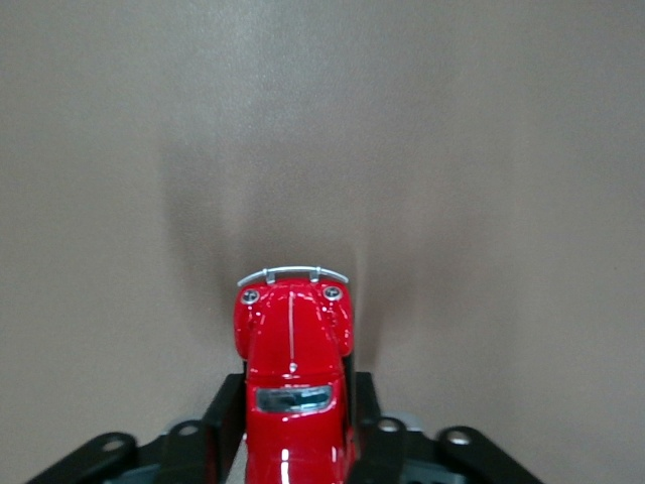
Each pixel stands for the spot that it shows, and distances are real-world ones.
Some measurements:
Operator: distance from the point at (x=621, y=346) to the point at (x=541, y=307)? Say it as you would aloud.
Robot: four centimetres
Operator: i need the depth for the red beetle toy
Say it as you would aloud.
Robot: thirteen centimetres
